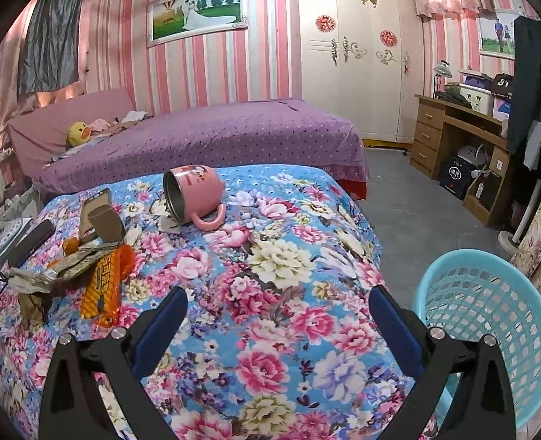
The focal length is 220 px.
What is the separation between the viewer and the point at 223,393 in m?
0.12

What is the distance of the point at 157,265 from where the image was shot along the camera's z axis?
0.23 meters

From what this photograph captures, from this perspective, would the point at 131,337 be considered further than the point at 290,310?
No

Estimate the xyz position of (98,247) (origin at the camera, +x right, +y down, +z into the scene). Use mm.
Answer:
(-246, 39, 245)

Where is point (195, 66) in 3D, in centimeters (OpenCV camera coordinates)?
(-97.5, -195.5, 221.4)

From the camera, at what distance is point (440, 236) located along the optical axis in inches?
38.84

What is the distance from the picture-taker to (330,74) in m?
1.88

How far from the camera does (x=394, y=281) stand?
2.581 ft

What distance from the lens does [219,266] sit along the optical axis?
22.7 centimetres

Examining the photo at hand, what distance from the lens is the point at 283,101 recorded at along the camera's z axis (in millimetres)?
1956

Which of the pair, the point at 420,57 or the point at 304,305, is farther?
the point at 420,57

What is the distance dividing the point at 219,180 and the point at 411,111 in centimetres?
280.5

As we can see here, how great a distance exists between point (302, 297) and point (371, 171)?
1.82 m

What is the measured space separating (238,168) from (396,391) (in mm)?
407

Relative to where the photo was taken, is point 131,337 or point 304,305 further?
point 304,305

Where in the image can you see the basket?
(492, 309)

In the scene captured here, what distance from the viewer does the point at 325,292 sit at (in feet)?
0.62

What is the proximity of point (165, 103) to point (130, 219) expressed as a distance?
9.533 feet
